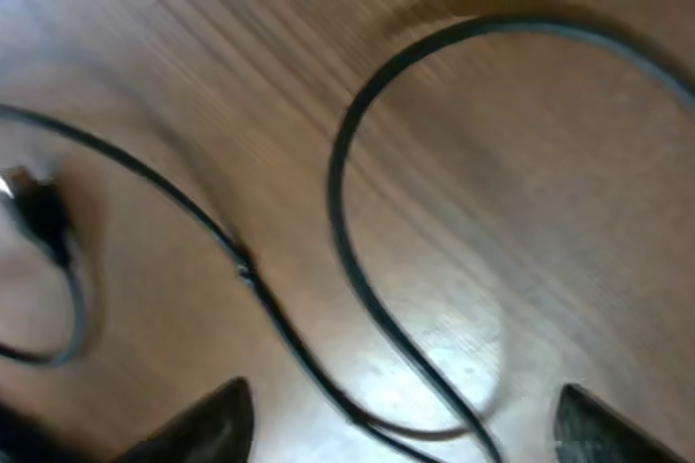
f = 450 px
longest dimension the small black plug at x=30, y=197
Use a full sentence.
The estimated length of the small black plug at x=30, y=197 is 0.053 metres.
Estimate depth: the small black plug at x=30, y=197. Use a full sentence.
From where the picture was taken, the small black plug at x=30, y=197 is about 0.217 metres away.
